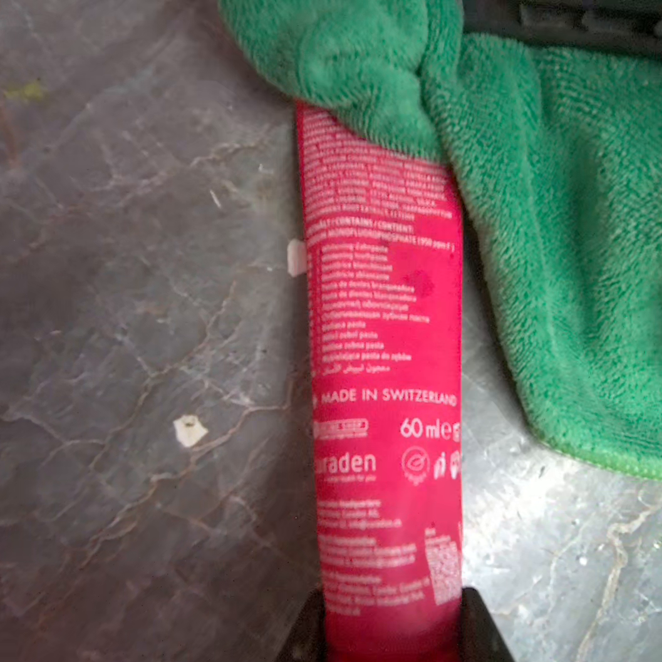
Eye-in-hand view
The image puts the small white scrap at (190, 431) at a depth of 102 mm.
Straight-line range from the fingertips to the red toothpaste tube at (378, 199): 86 mm.
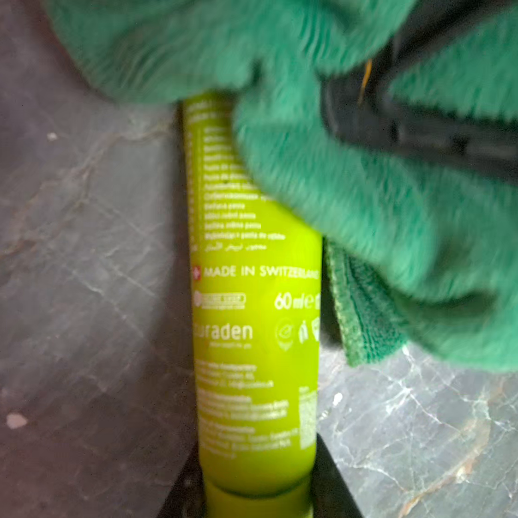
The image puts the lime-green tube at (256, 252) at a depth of 74 mm.
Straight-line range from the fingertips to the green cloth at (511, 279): 80 mm.
